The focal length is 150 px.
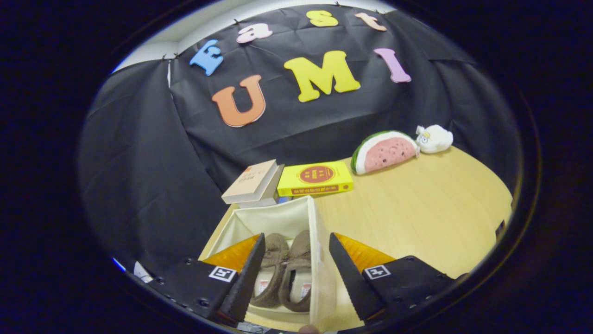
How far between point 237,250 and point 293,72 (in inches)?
34.25

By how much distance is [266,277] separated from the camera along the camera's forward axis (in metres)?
0.25

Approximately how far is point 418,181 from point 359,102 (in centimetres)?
56.2

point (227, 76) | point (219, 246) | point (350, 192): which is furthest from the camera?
point (227, 76)

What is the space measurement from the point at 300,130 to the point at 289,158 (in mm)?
194

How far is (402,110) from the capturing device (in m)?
0.68

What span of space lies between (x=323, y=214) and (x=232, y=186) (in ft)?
1.24

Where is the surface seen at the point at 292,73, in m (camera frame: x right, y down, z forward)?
(-0.045, -0.591, 0.649)

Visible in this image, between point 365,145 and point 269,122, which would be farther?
point 269,122

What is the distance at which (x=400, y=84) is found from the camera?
597 millimetres

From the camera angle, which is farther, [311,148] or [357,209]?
[311,148]

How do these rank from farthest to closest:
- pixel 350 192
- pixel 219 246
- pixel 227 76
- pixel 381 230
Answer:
pixel 227 76 > pixel 350 192 > pixel 381 230 > pixel 219 246

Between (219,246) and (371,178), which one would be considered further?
(371,178)

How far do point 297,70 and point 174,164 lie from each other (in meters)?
0.97

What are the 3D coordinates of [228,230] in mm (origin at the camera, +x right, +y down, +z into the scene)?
(-163, 157, 280)

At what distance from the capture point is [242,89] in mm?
696

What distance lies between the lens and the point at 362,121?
2.434ft

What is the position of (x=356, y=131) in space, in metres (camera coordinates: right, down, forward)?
(0.310, -0.240, 0.768)

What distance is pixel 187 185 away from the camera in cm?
75.8

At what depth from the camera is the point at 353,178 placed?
56.6 cm

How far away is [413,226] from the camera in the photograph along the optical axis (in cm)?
26.1

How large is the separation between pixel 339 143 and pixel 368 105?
310 mm

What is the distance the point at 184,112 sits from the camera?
728 mm
